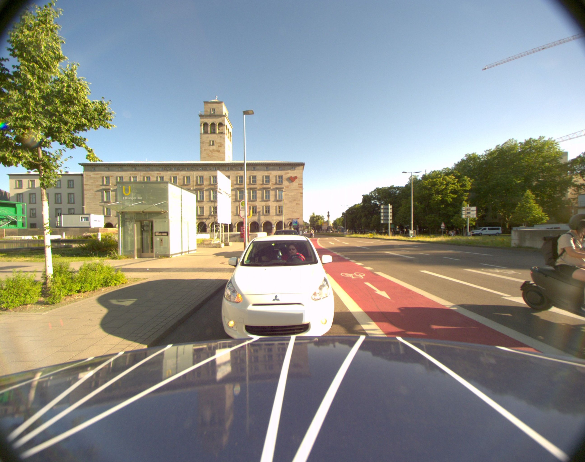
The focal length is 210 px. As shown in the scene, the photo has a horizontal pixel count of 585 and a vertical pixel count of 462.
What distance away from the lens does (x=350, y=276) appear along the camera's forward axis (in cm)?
731

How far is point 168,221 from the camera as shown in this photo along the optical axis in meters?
11.3

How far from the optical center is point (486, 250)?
42.6ft

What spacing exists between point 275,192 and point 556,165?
7003 cm

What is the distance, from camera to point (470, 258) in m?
10.2

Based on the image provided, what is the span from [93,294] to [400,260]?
11.7 m

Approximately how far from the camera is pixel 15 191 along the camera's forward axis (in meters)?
58.0

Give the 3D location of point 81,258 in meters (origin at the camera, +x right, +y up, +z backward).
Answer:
(-12.14, -1.44, -11.74)

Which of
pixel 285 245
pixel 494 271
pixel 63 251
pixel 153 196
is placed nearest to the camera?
pixel 285 245

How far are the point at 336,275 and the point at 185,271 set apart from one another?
5928 millimetres

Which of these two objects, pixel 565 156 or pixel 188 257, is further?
pixel 565 156

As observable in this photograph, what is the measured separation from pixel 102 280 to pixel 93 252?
1116cm

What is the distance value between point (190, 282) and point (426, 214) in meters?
66.0

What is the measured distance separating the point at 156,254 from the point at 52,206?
254ft

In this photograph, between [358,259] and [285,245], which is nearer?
[285,245]

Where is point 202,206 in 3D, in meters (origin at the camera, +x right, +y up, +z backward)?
(-24.63, 7.34, -55.57)

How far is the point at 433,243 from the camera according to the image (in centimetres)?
1897

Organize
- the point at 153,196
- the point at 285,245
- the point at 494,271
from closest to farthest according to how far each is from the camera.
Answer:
1. the point at 285,245
2. the point at 494,271
3. the point at 153,196

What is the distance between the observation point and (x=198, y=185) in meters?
55.4

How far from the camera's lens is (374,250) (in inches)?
606

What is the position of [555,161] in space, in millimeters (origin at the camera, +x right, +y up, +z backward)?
(65127, 17792, -50986)

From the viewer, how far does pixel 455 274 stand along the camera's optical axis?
7.11 meters

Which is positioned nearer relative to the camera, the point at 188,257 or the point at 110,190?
the point at 188,257
